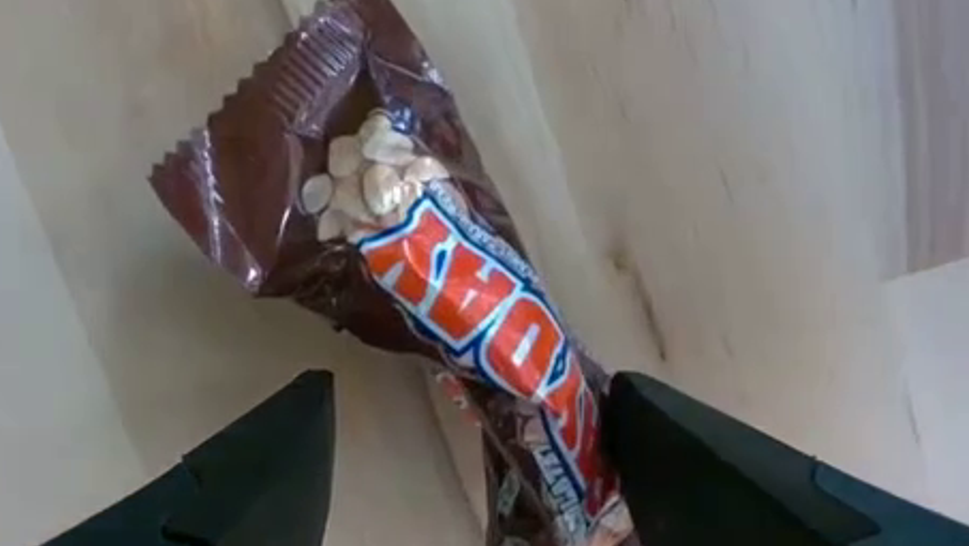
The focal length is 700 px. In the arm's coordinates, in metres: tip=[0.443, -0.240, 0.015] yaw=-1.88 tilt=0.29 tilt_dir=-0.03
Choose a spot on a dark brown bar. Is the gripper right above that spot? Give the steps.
Dark brown bar: at (431, 320)
Where the gripper would land: (494, 412)
Error right in the image ≈ -0.009 m
Error up in the image ≈ 0.016 m
Image right, in the arm's axes = (cos(yaw), sin(yaw)) = (cos(-1.88), sin(-1.88)) = (-0.304, -0.953)
Image up, in the arm's axes = (-sin(yaw), cos(yaw)) = (0.953, -0.304)
Move = error right × image right + error up × image up = -0.009 × (-0.304, -0.953) + 0.016 × (0.953, -0.304) = (0.018, 0.004) m
Goal = tip + move = (0.443, -0.240) + (0.018, 0.004) = (0.461, -0.236) m
Distance to move = √(0.018² + 0.004²) = 0.018 m
Lined up (within 0.02 m)? 0.018 < 0.02, so yes
